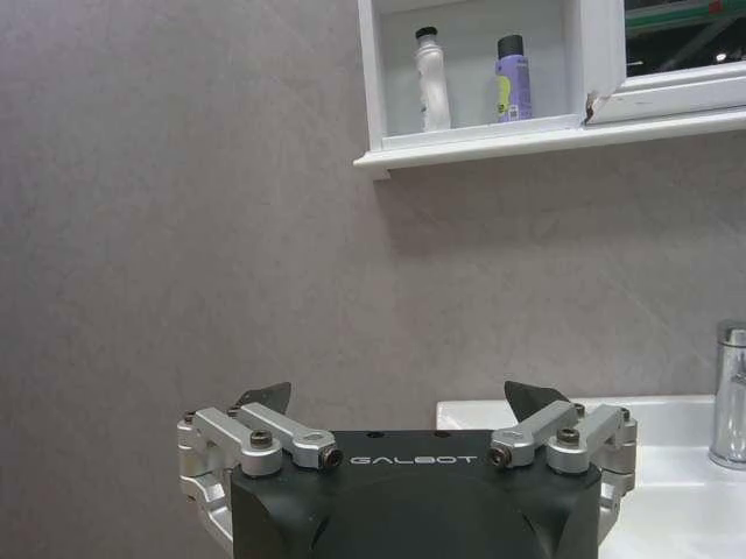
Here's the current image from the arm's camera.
Prompt: Quick check: how far is the facial cleanser from the shampoo? Roughly is fine.
Response: 10cm

Prompt: Measure longest side of the shampoo. Roughly is fine.
Response: 12cm

Prompt: Not the length, the width: how wide is the shampoo? Roughly is fine.
Response: 4cm

Prompt: Along the viewing direction, how far away is the shampoo? Roughly is fine.
Response: 61cm

